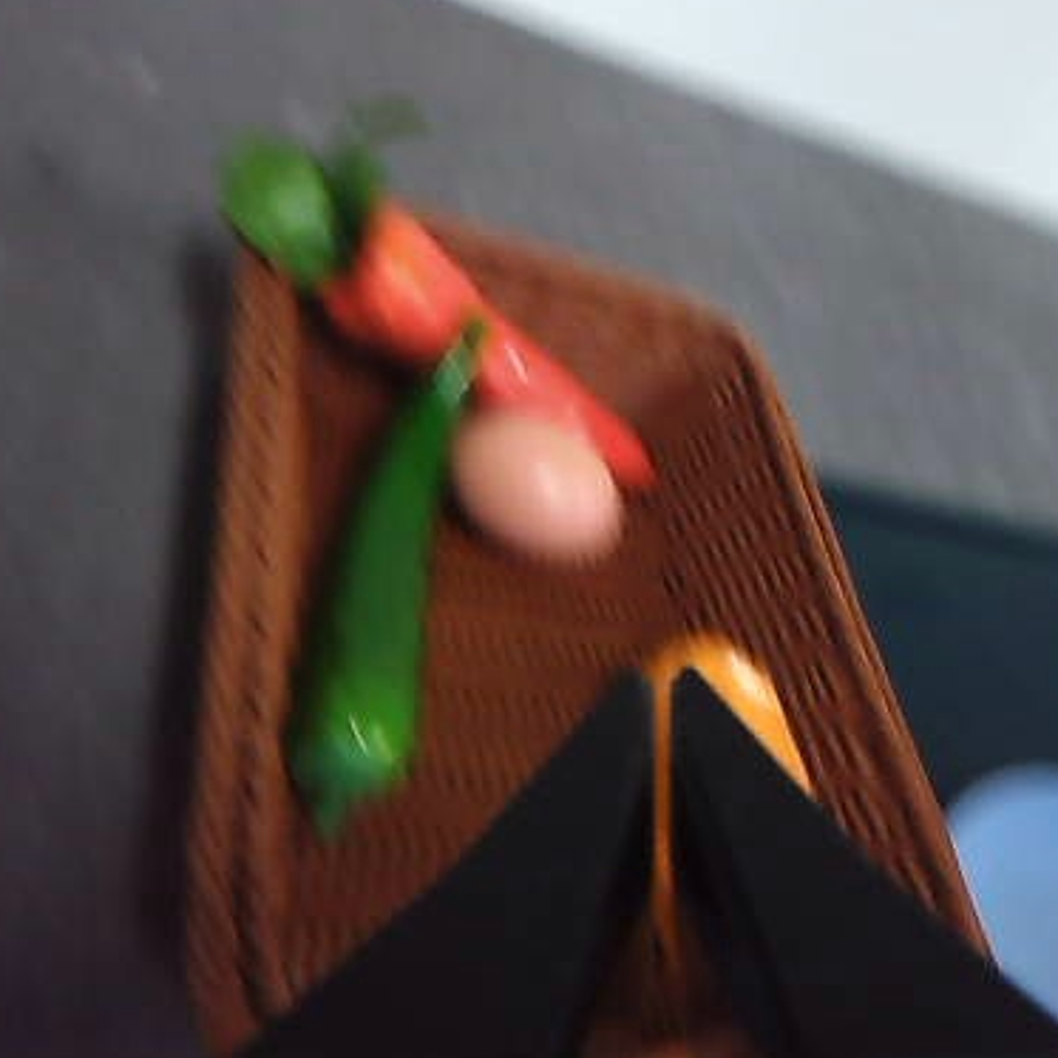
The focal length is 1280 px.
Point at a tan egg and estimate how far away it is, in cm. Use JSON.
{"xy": [531, 480], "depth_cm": 39.9}
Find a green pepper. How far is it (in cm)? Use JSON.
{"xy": [353, 721], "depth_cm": 30.7}
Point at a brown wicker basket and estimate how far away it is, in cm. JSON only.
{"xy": [727, 551], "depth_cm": 43.9}
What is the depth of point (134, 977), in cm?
28.6
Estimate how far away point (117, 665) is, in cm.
33.8
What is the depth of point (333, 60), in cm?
61.9
